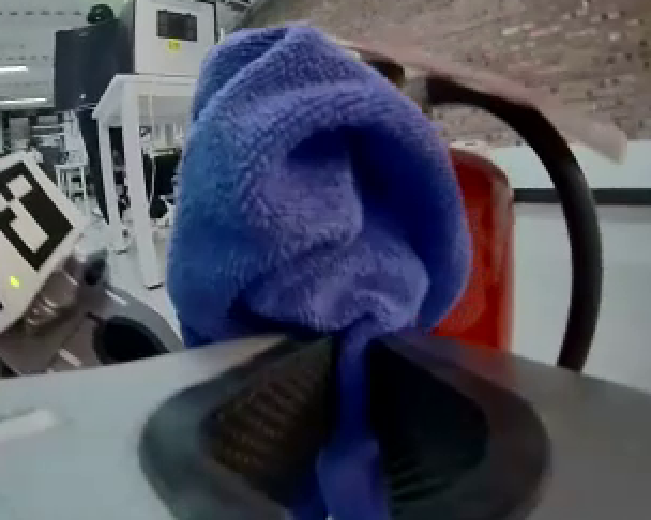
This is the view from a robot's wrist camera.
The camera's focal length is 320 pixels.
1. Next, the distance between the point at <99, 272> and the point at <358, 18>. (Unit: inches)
approximately 118.8 in
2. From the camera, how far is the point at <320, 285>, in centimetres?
approximately 10.3 cm
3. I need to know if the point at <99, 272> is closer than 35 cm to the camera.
yes
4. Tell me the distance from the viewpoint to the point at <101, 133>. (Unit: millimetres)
approximately 1511 mm
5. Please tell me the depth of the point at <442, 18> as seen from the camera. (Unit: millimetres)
approximately 1740 mm
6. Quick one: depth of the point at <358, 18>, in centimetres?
approximately 229.6 cm
